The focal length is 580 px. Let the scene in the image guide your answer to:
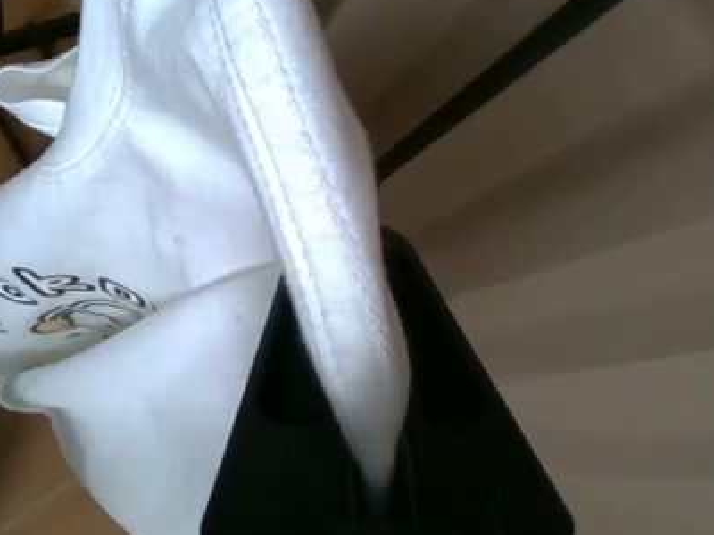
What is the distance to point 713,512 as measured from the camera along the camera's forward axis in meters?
0.797

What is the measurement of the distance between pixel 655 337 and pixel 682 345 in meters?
0.031

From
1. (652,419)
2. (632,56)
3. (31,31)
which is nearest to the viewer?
(632,56)

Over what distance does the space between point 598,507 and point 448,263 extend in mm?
464

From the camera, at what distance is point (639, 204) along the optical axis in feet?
2.181

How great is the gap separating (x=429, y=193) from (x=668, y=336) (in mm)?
371

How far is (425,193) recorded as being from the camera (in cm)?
90.1

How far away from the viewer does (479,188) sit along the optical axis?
81.8 cm

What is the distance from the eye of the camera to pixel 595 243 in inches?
28.78

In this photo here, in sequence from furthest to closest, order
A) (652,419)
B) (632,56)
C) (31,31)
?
(31,31)
(652,419)
(632,56)

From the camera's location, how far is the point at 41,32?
1.196m

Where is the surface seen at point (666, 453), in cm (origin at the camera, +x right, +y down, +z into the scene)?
(41.3, 25.1, 80.6)

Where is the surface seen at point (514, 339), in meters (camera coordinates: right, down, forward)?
(0.240, 0.111, 0.911)

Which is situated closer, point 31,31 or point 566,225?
point 566,225

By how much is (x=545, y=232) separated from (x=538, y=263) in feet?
0.172

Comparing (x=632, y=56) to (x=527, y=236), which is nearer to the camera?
(x=632, y=56)

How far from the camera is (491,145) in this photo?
0.765 meters

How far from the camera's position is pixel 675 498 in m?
0.830

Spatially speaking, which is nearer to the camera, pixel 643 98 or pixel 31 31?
pixel 643 98

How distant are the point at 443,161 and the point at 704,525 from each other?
0.612 m

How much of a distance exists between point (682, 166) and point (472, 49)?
10.75 inches

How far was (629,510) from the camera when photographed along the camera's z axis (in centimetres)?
90.8

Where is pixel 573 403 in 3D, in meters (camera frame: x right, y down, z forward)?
(0.320, 0.204, 0.887)
